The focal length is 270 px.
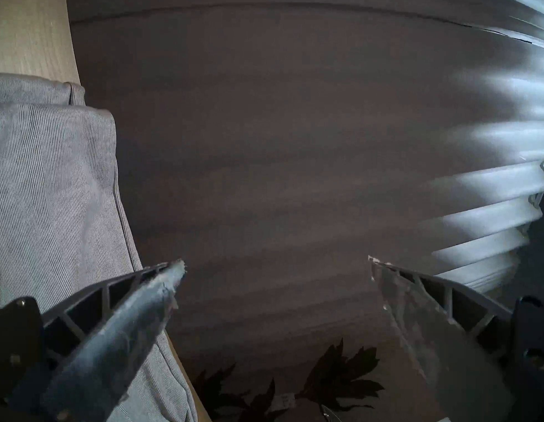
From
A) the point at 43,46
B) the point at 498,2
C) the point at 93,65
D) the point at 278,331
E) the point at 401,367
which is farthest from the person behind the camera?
the point at 401,367

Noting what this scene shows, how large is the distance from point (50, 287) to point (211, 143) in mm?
686

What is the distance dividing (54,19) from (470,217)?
5.577 ft

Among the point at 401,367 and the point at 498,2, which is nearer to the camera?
the point at 498,2

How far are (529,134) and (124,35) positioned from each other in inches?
69.79

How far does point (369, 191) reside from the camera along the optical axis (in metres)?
1.032

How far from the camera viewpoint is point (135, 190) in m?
0.834

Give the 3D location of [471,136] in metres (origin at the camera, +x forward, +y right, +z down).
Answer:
(1.024, 0.850, -0.309)

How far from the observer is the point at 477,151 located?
1.077m

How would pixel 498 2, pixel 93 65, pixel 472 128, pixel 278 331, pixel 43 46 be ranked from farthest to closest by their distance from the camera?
pixel 278 331 → pixel 472 128 → pixel 498 2 → pixel 93 65 → pixel 43 46

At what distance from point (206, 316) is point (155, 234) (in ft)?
1.585

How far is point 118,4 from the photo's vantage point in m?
0.557

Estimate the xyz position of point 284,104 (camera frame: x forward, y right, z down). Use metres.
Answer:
(0.792, 0.038, -0.320)

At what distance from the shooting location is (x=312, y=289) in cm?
125.7

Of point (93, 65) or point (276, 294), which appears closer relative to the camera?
point (93, 65)

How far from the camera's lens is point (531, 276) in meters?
1.642

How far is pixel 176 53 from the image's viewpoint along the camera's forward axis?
2.151 ft

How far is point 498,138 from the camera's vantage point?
3.516 ft

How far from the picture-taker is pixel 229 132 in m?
0.800

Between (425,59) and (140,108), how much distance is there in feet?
3.004

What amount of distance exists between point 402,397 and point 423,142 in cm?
140.7

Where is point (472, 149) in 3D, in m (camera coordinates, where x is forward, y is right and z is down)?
(1.062, 0.879, -0.261)

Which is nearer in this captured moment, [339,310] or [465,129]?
[465,129]
